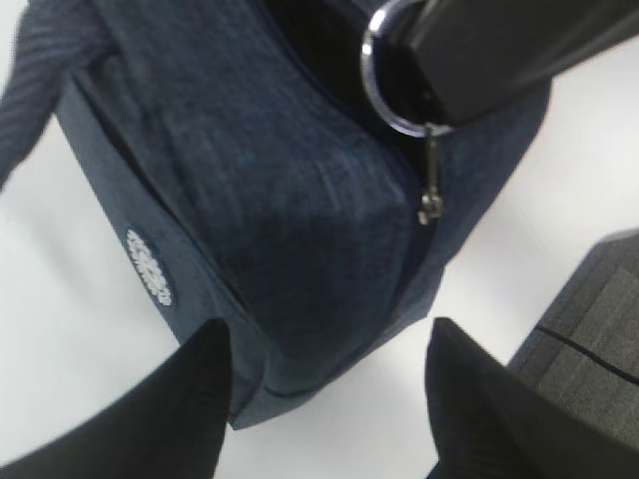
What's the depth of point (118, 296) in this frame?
Roughly 288 mm.
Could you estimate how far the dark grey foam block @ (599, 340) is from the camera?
1105 mm.
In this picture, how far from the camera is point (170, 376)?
Around 89 mm.
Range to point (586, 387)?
Depth: 1029 mm.
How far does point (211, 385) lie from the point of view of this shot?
About 100 mm from the camera.
